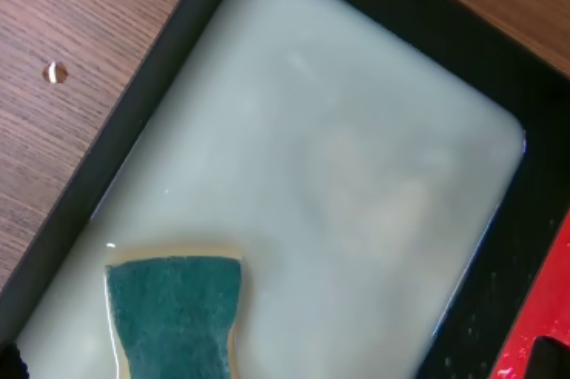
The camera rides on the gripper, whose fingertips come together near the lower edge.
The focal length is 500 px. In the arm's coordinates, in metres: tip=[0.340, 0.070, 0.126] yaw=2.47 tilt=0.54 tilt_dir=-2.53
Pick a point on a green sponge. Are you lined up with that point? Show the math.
Green sponge: at (174, 290)
Spot straight below the gripper: (228, 289)
Gap right in the picture ≈ -0.021 m
Gap up in the picture ≈ 0.000 m
Picture right, in the arm's axes = (cos(yaw), sin(yaw)) = (cos(2.47), sin(2.47)) = (-0.783, 0.622)
Picture up, in the arm's axes = (-sin(yaw), cos(yaw)) = (-0.622, -0.783)
Move = gap right × picture right + gap up × picture up = -0.021 × (-0.783, 0.622) + 0.000 × (-0.622, -0.783) = (0.016, -0.013) m
Goal = tip + move = (0.340, 0.070) + (0.016, -0.013) = (0.356, 0.057) m
Distance to move = √(0.016² + (-0.013)²) = 0.021 m
Lined up (within 0.02 m)? 0.021 ≥ 0.02, so no
